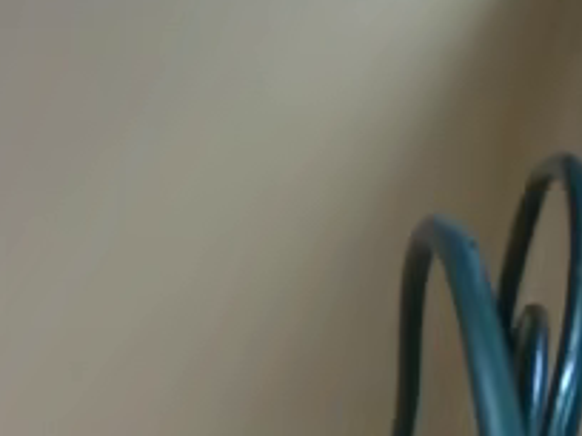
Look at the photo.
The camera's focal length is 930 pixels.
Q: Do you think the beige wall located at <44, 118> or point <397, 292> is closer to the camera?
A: The beige wall located at <44, 118>
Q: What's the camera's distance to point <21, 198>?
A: Approximately 68.2 cm
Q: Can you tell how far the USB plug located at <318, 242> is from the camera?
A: Can't see any USB plug
